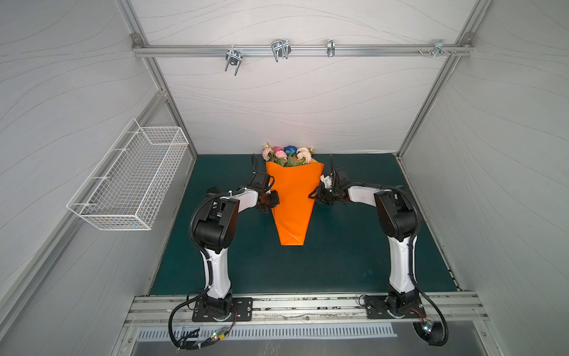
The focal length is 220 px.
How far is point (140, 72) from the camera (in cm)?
83.4
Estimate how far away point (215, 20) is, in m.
0.765
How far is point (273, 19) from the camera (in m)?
0.768
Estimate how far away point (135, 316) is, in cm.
73.6
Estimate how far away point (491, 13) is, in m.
0.729
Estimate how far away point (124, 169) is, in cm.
69.6
